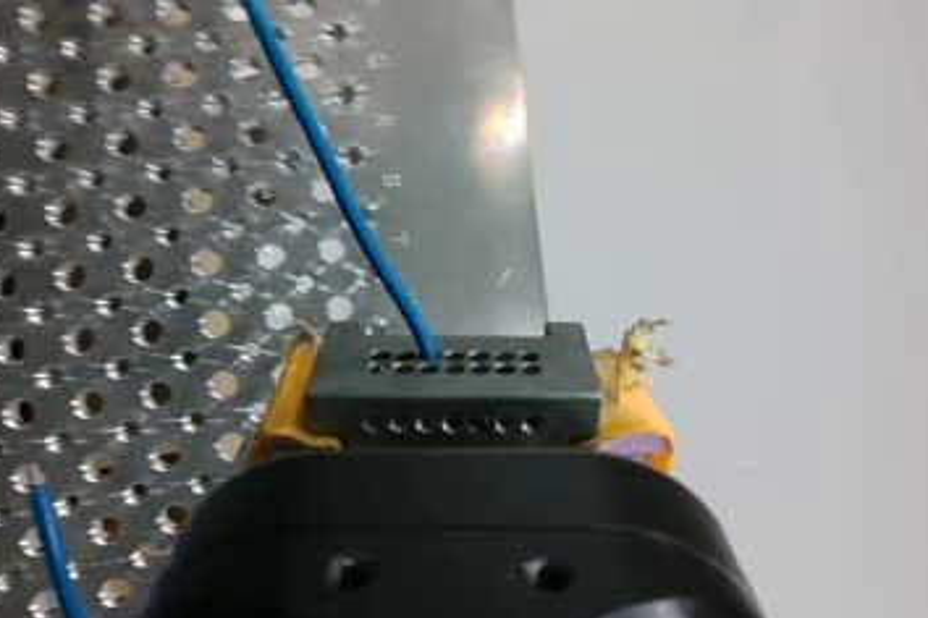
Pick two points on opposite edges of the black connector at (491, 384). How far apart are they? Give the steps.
Physical size ≈ 4.2 cm
Edges: (310, 384), (599, 384)
Apparent size = 599 − 310 = 289 px
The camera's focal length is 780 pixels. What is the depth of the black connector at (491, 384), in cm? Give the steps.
Depth = focal length × physical size / apparent size = 780 × 4.2 / 289 = 11.3 cm
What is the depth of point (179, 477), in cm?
25.3
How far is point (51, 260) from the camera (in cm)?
24.5
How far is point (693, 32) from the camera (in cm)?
28.9
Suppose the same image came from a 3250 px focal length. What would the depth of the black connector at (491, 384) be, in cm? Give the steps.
Depth = focal length × physical size / apparent size = 3250 × 4.2 / 289 = 47.2 cm
